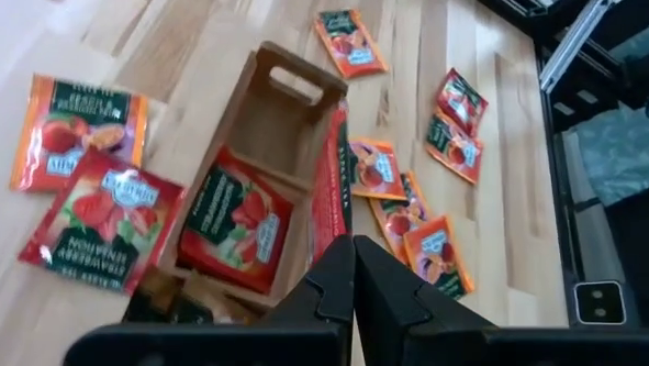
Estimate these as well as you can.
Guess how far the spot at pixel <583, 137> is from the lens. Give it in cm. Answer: Approximately 250.8 centimeters
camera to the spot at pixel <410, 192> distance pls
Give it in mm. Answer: Approximately 337 millimeters
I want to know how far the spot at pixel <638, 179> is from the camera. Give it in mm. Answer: Approximately 1929 millimeters
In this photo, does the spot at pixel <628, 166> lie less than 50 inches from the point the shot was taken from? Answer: No
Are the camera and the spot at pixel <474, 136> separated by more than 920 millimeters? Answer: No
